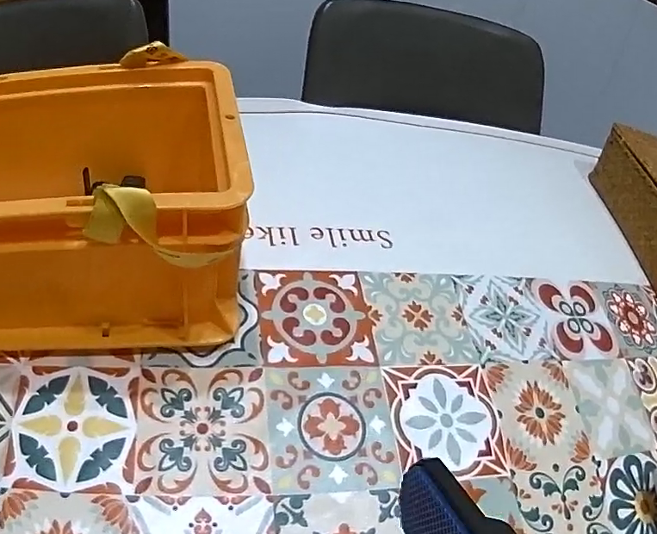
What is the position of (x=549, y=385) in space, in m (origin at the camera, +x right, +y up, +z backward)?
(0.203, -0.098, -0.440)

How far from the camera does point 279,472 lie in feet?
1.110

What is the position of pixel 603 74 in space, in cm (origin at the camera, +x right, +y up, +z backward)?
(77.8, 52.5, -125.4)

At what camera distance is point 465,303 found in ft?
1.589

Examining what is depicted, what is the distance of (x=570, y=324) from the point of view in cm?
49.9

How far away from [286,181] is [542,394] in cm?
32.8

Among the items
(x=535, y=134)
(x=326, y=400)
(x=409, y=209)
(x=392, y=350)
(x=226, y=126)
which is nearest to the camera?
(x=226, y=126)

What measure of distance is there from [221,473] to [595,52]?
4.500 ft

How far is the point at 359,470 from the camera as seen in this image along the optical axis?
13.84 inches

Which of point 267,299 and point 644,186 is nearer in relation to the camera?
point 267,299

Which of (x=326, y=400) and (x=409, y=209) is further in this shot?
(x=409, y=209)

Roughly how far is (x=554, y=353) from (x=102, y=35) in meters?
0.661

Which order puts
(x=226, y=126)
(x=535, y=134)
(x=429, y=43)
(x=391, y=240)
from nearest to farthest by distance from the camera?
(x=226, y=126) < (x=391, y=240) < (x=429, y=43) < (x=535, y=134)

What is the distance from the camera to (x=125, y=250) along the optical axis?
304 millimetres

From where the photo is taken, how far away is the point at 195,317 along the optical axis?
0.379 m

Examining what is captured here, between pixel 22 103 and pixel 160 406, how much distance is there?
0.276m

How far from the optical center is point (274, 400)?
0.375 meters

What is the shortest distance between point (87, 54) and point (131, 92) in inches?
12.51

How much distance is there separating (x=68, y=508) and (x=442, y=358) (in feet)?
1.014

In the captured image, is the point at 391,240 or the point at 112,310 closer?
the point at 112,310

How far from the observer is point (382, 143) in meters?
0.647

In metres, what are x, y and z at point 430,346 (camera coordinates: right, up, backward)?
(0.088, -0.065, -0.441)

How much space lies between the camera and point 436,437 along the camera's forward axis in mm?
383
